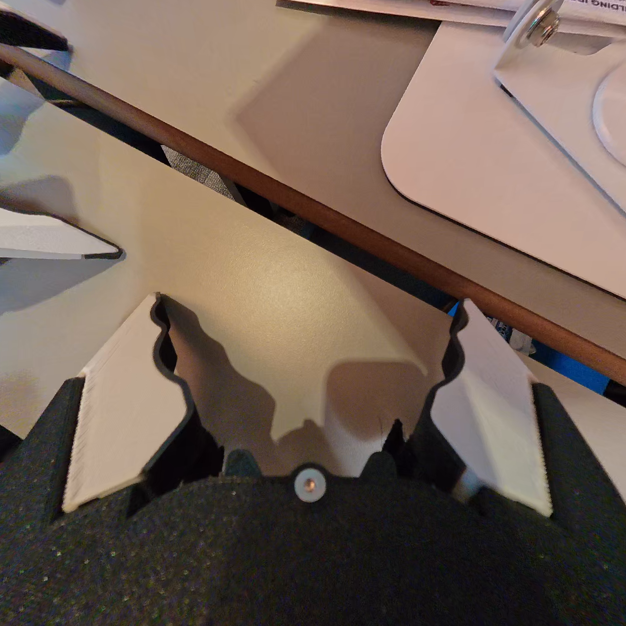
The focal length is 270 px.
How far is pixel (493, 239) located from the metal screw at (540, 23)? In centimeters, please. 9.0cm
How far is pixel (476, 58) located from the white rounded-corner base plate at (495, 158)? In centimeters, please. 5.6cm
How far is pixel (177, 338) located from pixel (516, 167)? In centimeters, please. 19.1cm
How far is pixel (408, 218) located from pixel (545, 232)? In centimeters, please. 6.5cm
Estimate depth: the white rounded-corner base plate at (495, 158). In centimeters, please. 13.5cm
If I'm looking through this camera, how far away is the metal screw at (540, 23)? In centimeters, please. 11.6cm
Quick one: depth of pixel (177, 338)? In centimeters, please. 13.8cm
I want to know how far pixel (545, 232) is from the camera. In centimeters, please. 13.0cm
